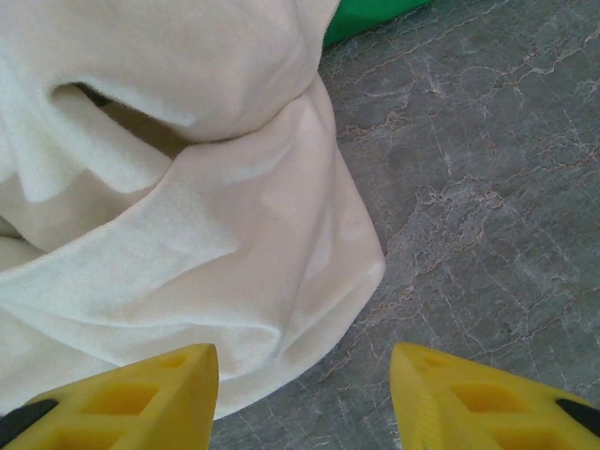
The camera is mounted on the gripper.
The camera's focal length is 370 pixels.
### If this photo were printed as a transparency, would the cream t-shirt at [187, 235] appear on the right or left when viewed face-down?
right

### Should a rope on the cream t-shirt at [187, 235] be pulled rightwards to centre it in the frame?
yes

